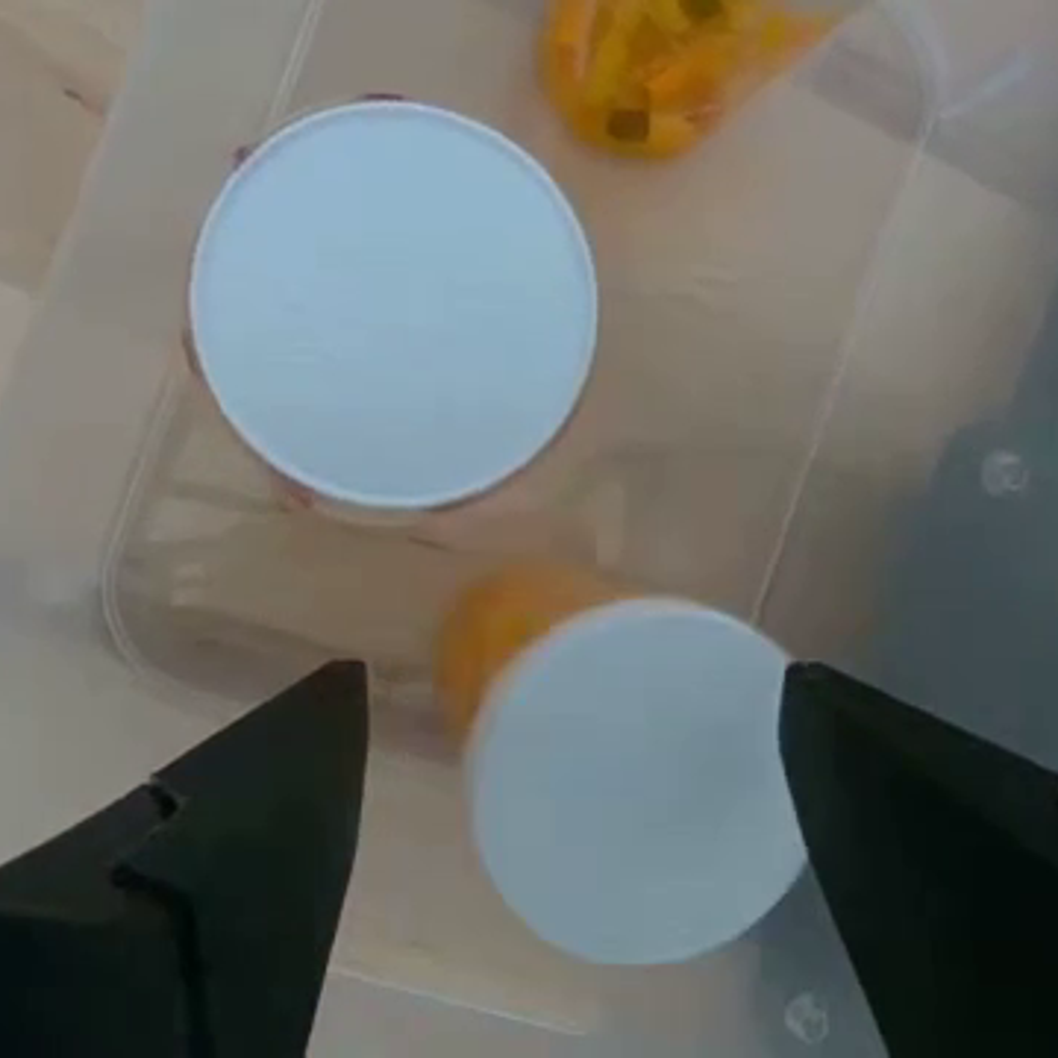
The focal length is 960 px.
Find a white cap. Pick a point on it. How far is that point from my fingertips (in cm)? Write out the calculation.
Where the fingertips would meet: pixel (588, 701), depth ≈ 10.9 cm
White cap: pixel (395, 265), depth ≈ 10.2 cm
Ahead = object depth - fingertip depth = 10.2 - 10.9 = -0.7 cm
Right of the fingertips ≈ -2.1 cm
Down from the fingertips ≈ -4.8 cm
Total distance = √(ahead² + right² + down²) = √((-0.7)² + (-2.1)² + (-4.8)²) = 5.3 cm
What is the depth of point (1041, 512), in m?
0.198
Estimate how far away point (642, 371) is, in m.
0.182
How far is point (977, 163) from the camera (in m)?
0.190
